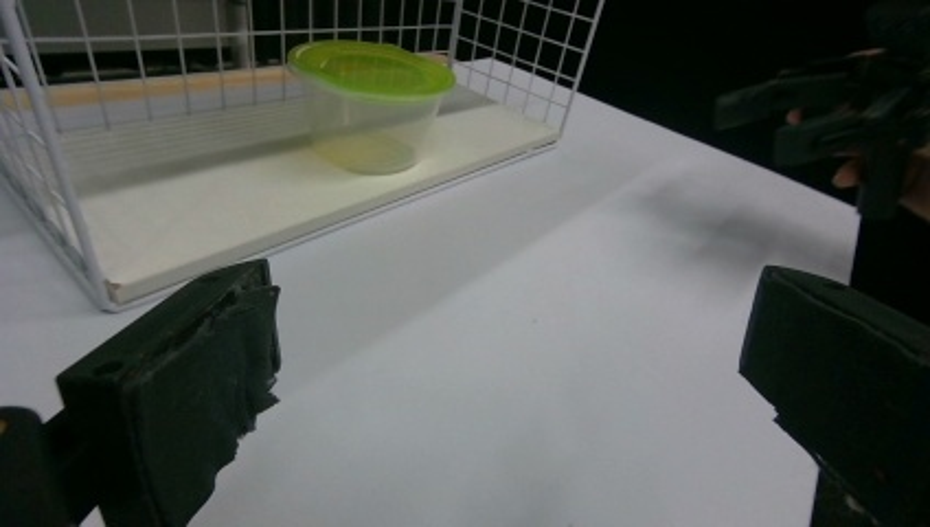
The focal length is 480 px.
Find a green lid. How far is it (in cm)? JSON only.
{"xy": [369, 71], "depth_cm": 31.2}
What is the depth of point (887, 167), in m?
0.323
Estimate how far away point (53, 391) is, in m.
0.175
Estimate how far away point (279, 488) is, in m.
0.164
